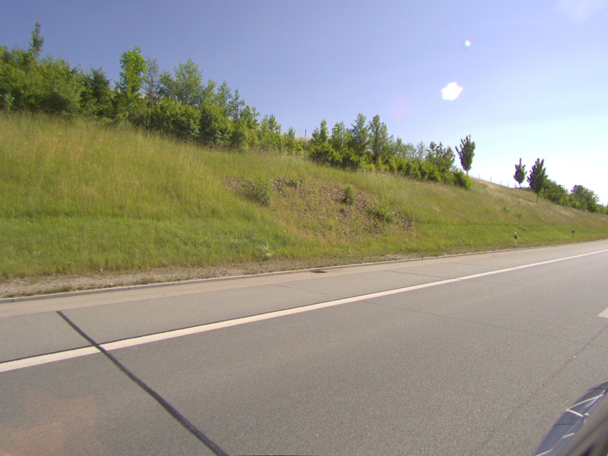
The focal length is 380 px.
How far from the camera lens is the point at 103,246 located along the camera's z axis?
10.3 m

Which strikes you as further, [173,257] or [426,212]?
[426,212]

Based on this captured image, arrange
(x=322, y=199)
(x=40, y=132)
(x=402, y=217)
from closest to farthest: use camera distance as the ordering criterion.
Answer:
1. (x=40, y=132)
2. (x=322, y=199)
3. (x=402, y=217)

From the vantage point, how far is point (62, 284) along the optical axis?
803 cm

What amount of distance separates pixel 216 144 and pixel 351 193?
9.21m

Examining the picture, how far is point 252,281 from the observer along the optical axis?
397 inches

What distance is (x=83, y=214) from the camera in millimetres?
11348

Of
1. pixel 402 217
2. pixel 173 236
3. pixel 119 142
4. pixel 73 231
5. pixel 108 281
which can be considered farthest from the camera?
pixel 402 217

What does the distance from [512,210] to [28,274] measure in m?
46.4

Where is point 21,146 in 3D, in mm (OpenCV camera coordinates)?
(-10039, -2775, 12675)

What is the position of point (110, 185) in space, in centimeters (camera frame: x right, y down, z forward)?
(-701, -149, 1319)

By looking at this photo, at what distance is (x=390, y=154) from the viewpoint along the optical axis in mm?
44730

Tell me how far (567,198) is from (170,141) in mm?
87945

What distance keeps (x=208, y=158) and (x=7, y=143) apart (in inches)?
372

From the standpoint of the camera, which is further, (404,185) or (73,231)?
(404,185)

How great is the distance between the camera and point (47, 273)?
853 cm

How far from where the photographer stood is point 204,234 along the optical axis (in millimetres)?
13218

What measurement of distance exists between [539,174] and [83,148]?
232ft

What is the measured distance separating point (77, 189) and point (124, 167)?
3323mm

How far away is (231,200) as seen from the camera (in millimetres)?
16399

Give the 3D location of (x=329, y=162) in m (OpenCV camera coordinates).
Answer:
(2.12, -5.33, 31.86)

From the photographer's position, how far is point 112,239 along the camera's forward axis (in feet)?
35.3

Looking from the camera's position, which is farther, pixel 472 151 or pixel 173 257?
pixel 472 151
